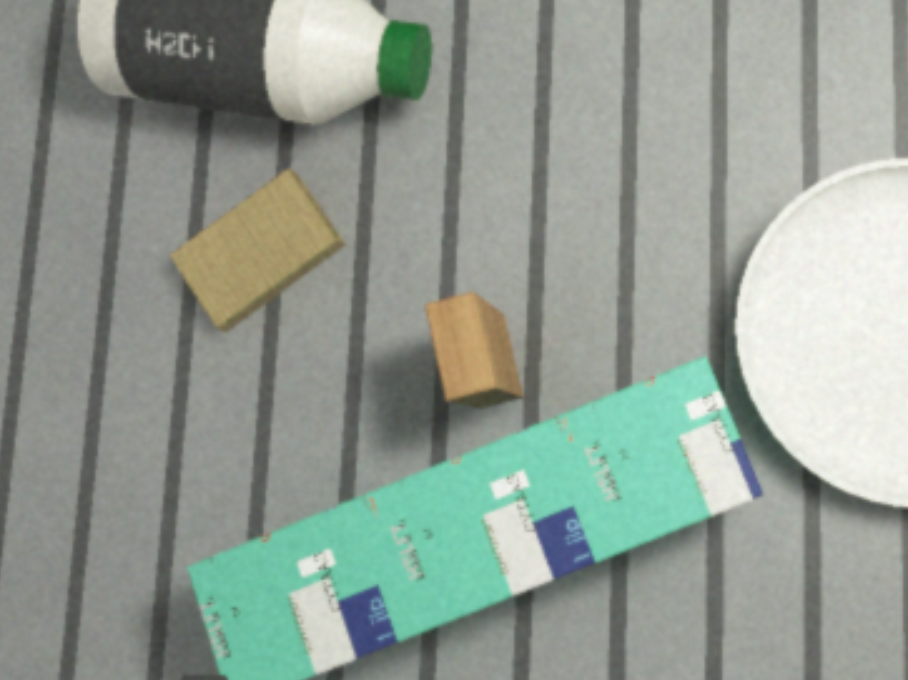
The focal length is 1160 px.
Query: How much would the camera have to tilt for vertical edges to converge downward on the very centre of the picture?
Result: Roughly 13°.
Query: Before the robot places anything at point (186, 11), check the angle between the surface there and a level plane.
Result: Roughly 3°.
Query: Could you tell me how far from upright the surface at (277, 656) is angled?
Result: Roughly 90°.
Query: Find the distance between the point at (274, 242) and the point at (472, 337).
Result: Roughly 11.8 cm.
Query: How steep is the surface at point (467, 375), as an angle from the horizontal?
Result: Roughly 0°.
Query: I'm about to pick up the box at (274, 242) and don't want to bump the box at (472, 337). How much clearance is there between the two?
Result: Roughly 5.9 cm.
